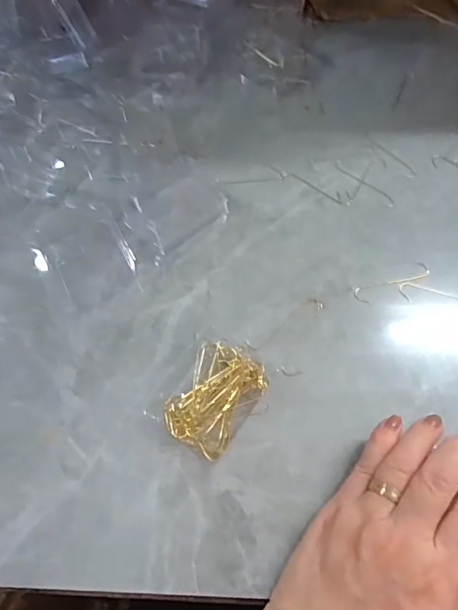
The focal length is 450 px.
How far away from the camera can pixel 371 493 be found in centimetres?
24.1

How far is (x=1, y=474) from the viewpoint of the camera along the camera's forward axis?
28.8 centimetres

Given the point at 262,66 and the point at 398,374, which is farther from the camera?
the point at 262,66

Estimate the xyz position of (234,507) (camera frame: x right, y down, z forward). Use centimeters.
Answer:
(0.3, 12.3, 27.3)

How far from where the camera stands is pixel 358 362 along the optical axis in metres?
0.311

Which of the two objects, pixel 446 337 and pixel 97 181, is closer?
pixel 446 337

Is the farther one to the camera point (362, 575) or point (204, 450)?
point (204, 450)

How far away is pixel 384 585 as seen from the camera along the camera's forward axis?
0.213 meters

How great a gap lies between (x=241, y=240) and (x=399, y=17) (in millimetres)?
347

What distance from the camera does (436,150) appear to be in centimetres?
40.8

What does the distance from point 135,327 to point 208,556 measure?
159 mm

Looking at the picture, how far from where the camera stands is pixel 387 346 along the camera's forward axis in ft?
1.037

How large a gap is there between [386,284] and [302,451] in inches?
5.58

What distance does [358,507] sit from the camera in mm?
239

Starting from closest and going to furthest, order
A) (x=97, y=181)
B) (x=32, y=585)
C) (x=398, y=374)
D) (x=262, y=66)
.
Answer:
(x=32, y=585) < (x=398, y=374) < (x=97, y=181) < (x=262, y=66)

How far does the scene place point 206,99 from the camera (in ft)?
1.455

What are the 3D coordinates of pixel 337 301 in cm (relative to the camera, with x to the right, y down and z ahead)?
(8.1, -0.3, 33.6)

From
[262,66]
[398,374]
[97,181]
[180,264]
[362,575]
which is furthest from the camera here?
[262,66]

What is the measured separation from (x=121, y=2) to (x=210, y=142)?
194mm

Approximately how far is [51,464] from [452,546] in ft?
0.762

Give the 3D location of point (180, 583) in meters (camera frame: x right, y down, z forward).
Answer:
(-0.028, 0.160, 0.257)

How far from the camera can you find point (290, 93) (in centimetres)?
44.9

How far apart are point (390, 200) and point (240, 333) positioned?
0.179 m
